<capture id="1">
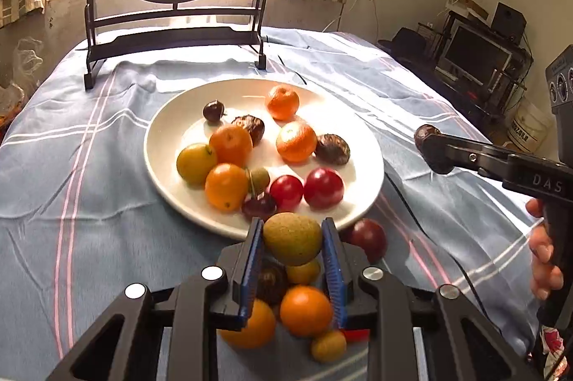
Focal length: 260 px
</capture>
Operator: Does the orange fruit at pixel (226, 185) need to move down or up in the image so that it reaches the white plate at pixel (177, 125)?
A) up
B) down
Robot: A)
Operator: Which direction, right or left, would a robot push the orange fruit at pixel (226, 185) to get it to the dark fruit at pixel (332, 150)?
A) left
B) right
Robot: B)
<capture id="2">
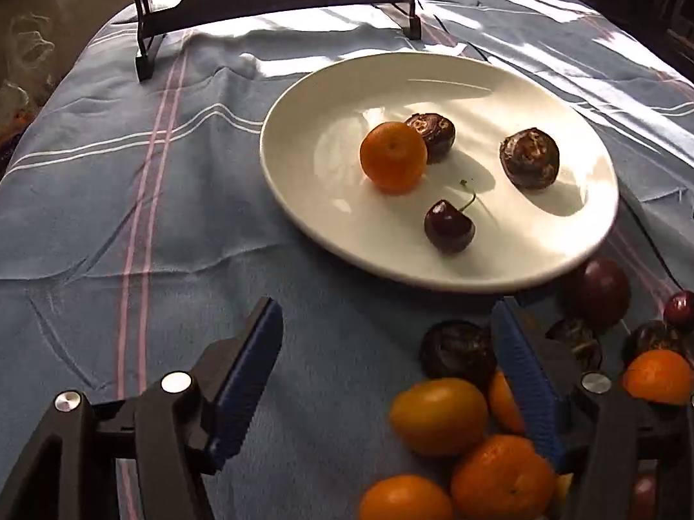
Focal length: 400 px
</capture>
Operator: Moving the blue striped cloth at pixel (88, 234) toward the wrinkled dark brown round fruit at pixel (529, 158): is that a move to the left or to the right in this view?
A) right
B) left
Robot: A)
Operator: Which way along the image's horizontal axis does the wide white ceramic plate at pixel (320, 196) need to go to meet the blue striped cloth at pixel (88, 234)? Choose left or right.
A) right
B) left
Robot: B)
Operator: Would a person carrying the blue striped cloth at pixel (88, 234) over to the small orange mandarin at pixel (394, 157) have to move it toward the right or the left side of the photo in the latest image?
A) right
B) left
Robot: A)
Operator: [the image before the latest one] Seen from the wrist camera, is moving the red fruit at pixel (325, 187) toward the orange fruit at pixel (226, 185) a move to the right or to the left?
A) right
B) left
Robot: B)
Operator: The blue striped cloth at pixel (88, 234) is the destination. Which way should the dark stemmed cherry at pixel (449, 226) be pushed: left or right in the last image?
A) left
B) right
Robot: A)
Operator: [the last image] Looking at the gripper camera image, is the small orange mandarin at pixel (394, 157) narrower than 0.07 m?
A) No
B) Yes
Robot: B)
